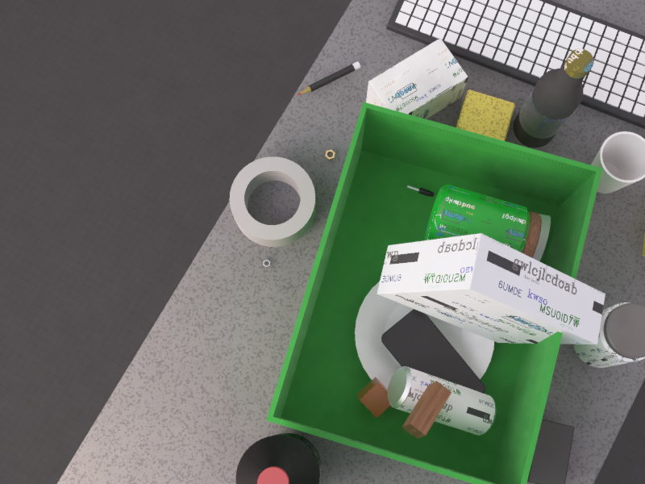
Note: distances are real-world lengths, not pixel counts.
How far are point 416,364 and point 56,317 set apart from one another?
1.027 meters

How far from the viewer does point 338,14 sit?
2.011m

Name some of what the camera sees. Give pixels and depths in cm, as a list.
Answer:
- box (420, 82): 115.4 cm
- jar (617, 337): 101.7 cm

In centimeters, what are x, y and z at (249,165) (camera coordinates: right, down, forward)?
(-9.9, -10.4, 116.2)

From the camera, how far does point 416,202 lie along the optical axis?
3.925 feet

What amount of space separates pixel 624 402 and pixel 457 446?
9.14 inches

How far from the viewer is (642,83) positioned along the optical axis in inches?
48.01

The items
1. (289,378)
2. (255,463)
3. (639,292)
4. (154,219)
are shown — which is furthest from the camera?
(154,219)

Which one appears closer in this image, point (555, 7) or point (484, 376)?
point (484, 376)

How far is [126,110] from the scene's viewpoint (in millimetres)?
1964

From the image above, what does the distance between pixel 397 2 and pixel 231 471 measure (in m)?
0.709

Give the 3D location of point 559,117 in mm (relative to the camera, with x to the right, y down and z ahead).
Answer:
(304, -159, 1094)

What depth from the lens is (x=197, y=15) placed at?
201.2 centimetres

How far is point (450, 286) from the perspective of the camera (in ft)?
3.037

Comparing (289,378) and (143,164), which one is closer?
(289,378)

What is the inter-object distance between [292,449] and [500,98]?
616mm

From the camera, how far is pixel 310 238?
3.903 feet

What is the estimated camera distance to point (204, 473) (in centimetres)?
112.5
